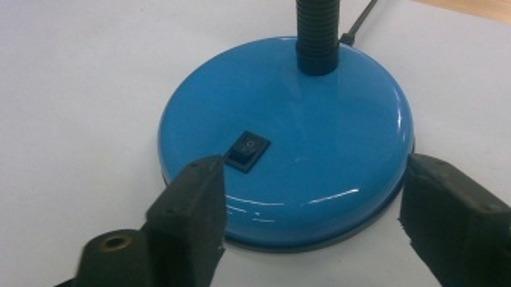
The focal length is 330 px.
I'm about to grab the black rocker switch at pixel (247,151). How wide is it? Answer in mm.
14 millimetres.

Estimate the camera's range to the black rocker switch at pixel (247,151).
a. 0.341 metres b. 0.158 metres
b

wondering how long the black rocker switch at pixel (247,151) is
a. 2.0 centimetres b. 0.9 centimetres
a

